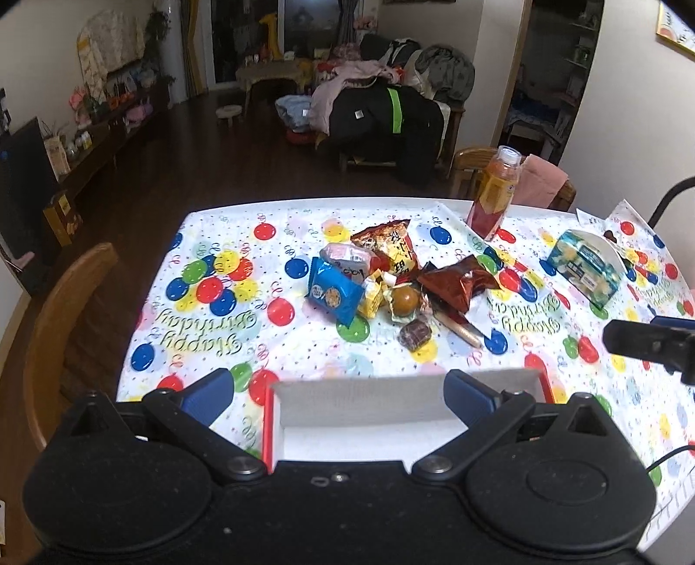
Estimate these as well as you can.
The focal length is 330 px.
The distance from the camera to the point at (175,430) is 7.0 centimeters.
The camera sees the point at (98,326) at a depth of 52.1 centimeters.
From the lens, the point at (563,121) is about 230.4 centimeters away.
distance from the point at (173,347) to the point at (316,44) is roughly 485.2 centimeters
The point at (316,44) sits 358.5 centimeters from the camera.
